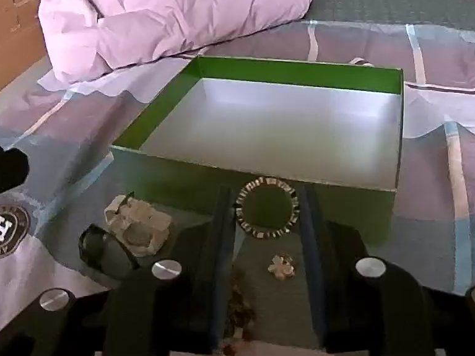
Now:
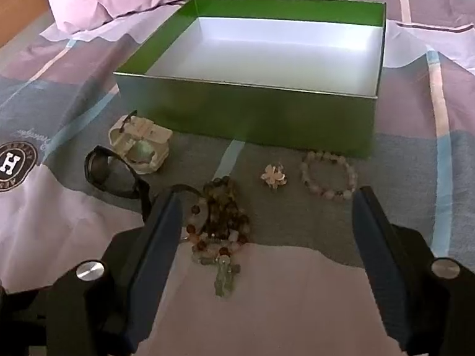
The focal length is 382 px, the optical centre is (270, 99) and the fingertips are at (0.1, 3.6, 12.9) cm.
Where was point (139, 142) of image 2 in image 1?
[136, 224]
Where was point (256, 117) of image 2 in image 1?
[262, 196]
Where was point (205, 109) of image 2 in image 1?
[208, 182]
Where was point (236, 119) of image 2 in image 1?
[241, 197]
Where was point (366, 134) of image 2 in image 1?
[382, 220]
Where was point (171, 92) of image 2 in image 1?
[171, 168]
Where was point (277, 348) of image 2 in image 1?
out of view
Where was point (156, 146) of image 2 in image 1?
[155, 231]
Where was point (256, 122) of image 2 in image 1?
[262, 201]
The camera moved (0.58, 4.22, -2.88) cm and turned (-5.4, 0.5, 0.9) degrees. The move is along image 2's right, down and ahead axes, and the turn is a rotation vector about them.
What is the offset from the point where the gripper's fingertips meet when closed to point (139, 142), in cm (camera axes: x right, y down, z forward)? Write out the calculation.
Same point in image 1: (136, 224)
Lens distortion: too large to triangulate
Estimated depth ≈ 35.3 cm
Right of the camera ≈ -12.6 cm
Down from the camera ≈ 4.1 cm
From the fingertips = (right, down, depth) − fingertips = (-12.6, 4.1, 35.3) − (0.1, 3.6, 12.9) = (-12.7, 0.5, 22.4) cm
Would the fingertips close on that exact spot? no
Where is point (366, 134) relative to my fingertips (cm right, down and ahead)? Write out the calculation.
Same point in image 1: (382, 220)
Lens distortion: too large to triangulate
Estimated depth ≈ 33.4 cm
Right of the camera ≈ 8.6 cm
Down from the camera ≈ 3.1 cm
From the fingertips = (right, down, depth) − fingertips = (8.6, 3.1, 33.4) − (0.1, 3.6, 12.9) = (8.5, -0.5, 20.5) cm
Would the fingertips close on that exact spot? no
